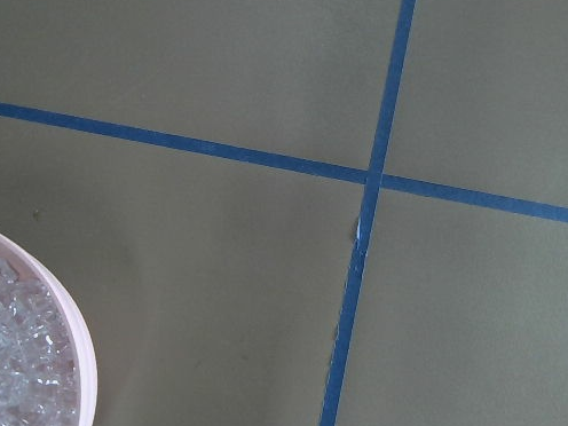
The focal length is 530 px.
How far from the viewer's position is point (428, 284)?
36.4 centimetres

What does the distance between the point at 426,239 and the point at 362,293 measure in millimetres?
58

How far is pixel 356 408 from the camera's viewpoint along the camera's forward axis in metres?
0.35

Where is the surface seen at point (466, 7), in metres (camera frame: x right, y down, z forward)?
(0.135, -0.152, 0.400)

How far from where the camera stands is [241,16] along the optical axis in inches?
15.88

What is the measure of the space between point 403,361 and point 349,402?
45mm

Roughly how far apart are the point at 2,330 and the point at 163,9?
257 millimetres

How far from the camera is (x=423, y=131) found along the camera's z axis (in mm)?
383

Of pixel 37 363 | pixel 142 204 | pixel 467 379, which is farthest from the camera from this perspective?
pixel 142 204

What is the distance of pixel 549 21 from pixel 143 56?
0.984 ft

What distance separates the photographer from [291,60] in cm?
39.6

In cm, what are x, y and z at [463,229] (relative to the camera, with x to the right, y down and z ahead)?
(12.4, 1.2, 37.0)

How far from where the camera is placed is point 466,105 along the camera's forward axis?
386 mm

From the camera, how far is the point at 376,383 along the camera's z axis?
0.35 meters

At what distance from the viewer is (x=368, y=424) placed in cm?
34.8

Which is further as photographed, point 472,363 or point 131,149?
point 131,149

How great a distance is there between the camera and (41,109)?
0.40 meters

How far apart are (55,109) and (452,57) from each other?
0.30m

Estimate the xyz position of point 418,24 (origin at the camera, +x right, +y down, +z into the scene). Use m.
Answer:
(0.099, -0.139, 0.398)

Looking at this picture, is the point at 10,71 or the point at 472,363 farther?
the point at 10,71

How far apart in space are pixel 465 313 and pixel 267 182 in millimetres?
163

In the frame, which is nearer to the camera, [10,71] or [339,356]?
[339,356]

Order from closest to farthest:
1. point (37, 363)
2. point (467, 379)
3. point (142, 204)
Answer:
point (37, 363) → point (467, 379) → point (142, 204)
